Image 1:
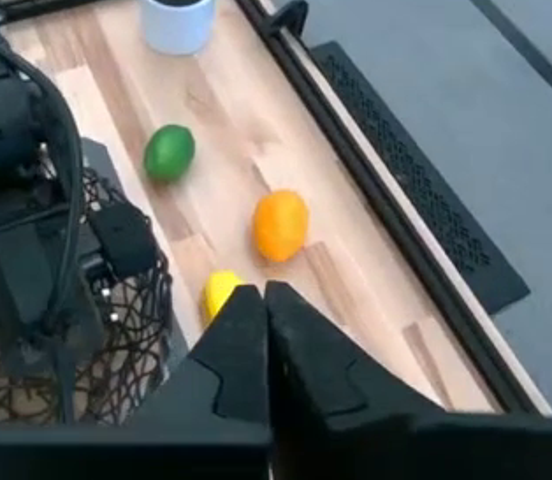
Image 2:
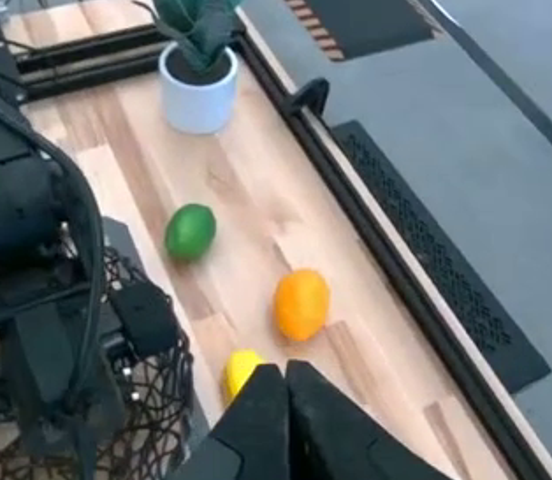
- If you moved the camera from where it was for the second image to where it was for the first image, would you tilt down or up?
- down
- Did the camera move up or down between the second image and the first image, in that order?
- down
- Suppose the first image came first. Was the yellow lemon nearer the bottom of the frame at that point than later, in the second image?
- no
